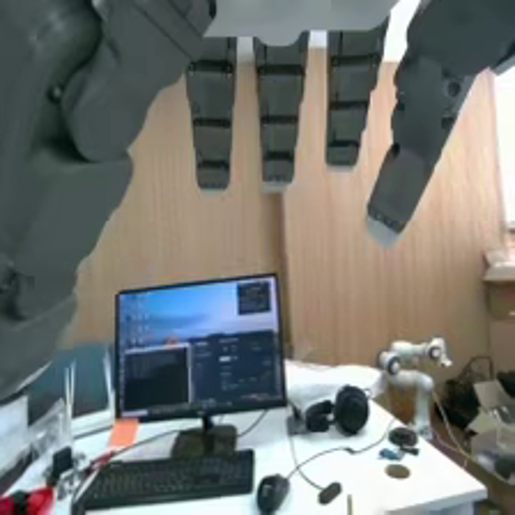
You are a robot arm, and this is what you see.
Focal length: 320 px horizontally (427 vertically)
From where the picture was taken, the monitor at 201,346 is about 101.5 centimetres away.
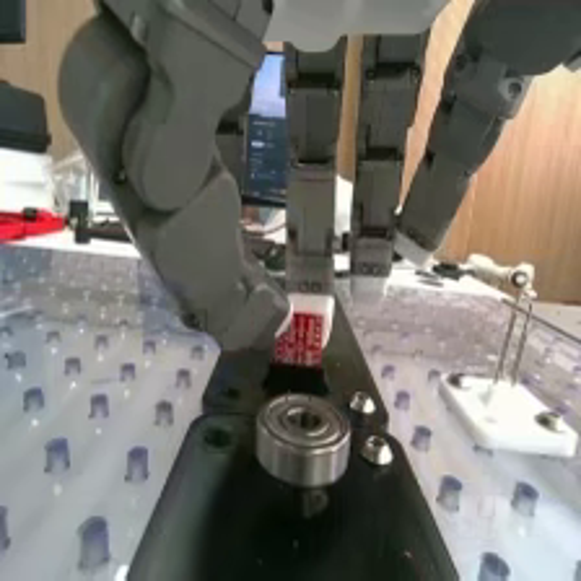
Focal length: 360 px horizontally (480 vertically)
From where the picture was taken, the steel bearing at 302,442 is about 8.4 centimetres away.
